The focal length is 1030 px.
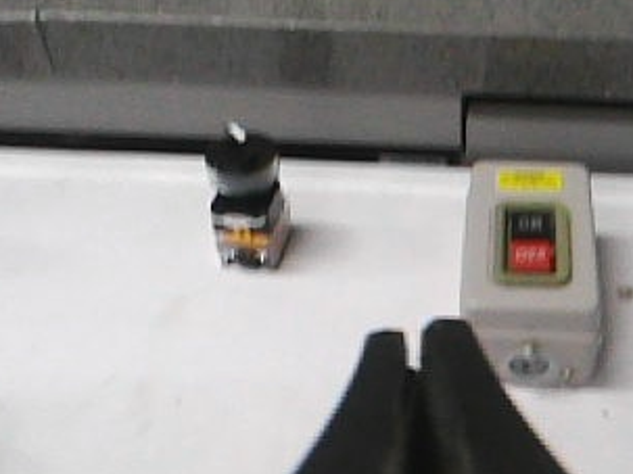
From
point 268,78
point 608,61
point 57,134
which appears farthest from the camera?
point 57,134

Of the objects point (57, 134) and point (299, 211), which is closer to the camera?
point (299, 211)

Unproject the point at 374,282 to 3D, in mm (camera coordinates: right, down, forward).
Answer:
(29, 22, 507)

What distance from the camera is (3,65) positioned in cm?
56.2

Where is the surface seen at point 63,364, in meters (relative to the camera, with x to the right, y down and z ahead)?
(-0.113, 0.056, 0.486)

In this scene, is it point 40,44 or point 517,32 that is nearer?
point 517,32

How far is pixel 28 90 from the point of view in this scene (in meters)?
0.591

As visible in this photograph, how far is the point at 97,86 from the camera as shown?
57.9 centimetres

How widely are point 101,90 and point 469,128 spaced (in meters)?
0.205

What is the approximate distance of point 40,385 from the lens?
1.571 feet

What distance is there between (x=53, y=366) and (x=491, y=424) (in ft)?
1.375

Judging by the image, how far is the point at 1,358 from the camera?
19.39 inches

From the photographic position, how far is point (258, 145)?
1.603 feet

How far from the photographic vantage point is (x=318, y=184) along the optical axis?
56.7 centimetres

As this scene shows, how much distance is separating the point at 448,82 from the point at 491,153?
0.217 ft

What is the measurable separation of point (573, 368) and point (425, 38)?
0.580 ft

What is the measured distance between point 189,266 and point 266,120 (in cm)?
9.8

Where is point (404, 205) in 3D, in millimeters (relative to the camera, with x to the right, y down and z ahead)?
(47, -16, 547)

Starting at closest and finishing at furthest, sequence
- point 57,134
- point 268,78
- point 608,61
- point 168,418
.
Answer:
1. point 168,418
2. point 608,61
3. point 268,78
4. point 57,134

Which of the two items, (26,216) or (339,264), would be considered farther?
(26,216)

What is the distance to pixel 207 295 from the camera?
511 mm

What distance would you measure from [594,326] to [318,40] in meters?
0.201

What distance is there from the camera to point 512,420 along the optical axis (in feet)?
0.297
